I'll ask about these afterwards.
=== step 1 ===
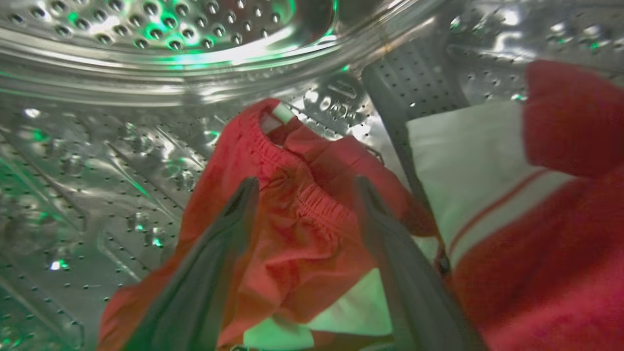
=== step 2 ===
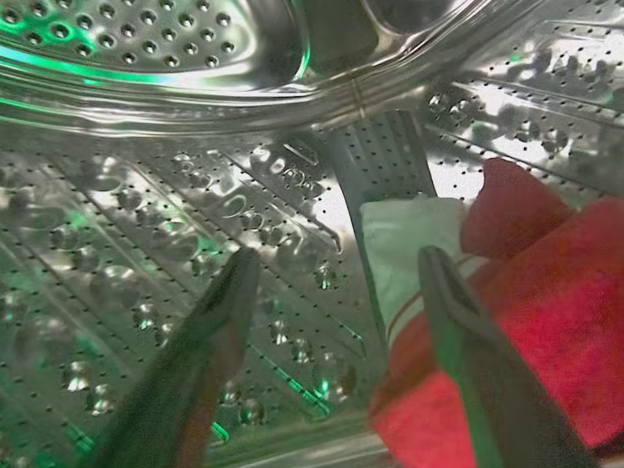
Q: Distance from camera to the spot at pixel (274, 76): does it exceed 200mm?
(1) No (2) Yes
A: (2) Yes
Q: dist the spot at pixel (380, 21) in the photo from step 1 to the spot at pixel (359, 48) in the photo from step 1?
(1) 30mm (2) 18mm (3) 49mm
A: (1) 30mm
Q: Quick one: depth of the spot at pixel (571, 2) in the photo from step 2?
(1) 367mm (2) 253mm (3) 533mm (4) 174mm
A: (2) 253mm
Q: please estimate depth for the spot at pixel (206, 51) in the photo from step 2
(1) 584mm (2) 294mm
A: (2) 294mm
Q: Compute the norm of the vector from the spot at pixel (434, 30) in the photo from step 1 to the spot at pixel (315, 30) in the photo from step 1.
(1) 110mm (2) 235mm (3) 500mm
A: (1) 110mm
